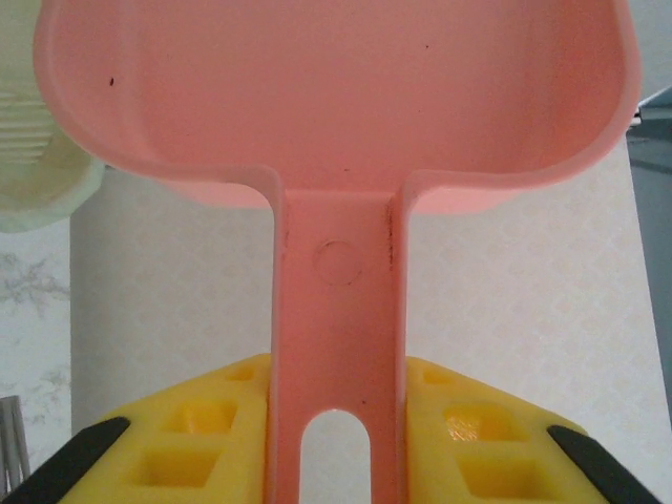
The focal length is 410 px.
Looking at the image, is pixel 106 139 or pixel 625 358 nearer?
pixel 106 139

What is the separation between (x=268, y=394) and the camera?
0.256ft

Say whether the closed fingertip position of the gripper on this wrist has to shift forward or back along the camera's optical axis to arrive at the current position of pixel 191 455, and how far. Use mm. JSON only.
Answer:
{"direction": "back", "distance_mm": 35}

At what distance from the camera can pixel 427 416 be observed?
68 millimetres

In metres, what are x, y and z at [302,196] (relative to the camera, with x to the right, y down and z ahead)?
(-0.007, -0.011, 0.085)

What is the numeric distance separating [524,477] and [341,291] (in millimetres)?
44

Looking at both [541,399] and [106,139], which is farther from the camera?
[541,399]

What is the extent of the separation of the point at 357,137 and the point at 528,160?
0.05 m

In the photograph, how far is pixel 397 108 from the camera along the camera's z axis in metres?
0.12

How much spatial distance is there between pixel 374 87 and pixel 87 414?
0.76 meters

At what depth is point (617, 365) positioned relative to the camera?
0.66m

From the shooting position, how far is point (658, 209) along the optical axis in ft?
7.69

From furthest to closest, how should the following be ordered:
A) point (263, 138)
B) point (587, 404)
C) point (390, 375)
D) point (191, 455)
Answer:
1. point (587, 404)
2. point (263, 138)
3. point (390, 375)
4. point (191, 455)

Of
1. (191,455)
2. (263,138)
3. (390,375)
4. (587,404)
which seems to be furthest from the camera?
(587,404)

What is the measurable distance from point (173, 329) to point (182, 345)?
31mm

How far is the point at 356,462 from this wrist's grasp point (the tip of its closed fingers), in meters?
0.62

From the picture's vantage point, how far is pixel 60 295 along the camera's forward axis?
0.60 m

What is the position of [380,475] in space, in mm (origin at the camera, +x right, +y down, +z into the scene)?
(9, 42, 77)

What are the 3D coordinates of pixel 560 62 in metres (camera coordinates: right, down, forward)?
(0.065, -0.054, 0.117)

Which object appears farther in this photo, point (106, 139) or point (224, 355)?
point (224, 355)

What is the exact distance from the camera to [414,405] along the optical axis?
0.07m

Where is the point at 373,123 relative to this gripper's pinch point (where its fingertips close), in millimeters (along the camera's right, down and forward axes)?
(10, -67, 25)

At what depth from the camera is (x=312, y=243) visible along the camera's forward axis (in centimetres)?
8.4

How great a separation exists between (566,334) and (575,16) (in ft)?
2.20

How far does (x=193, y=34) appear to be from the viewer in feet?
0.40

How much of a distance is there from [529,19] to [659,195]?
2.90 metres

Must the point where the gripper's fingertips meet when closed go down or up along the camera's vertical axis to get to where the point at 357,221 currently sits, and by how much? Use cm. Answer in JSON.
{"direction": "up", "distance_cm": 3.6}
